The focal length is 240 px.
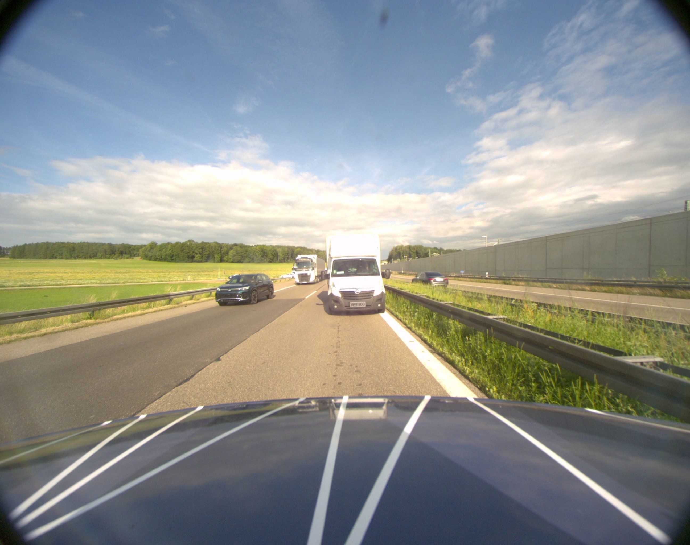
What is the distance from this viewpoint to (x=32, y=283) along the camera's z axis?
53925 mm

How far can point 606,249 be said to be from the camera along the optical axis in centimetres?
2315

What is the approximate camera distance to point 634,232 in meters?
20.9

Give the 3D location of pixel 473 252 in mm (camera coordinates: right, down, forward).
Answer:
(24789, -4333, 47144)

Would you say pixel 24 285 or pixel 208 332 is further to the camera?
pixel 24 285

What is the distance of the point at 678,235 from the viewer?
1813 centimetres

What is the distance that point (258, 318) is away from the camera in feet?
29.8

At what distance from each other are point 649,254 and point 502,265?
728 inches

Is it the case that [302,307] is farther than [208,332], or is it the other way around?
[302,307]

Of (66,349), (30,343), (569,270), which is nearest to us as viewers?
(66,349)

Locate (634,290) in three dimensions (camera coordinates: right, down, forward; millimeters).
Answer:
(18865, 1026, 15859)

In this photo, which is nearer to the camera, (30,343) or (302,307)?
(30,343)

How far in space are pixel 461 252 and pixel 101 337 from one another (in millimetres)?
55342

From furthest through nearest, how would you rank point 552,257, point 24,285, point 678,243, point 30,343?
point 24,285 → point 552,257 → point 678,243 → point 30,343

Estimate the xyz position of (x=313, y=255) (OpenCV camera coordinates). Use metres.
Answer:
(-4.44, -2.67, 32.52)

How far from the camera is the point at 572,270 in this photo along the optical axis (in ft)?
87.4

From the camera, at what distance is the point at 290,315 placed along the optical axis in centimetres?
962

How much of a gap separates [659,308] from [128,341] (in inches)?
768

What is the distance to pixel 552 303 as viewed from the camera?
11941mm

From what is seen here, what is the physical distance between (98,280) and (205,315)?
74411mm

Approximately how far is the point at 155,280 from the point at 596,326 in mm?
83220

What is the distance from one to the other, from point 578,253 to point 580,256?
1.49 ft

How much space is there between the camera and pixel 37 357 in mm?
5439
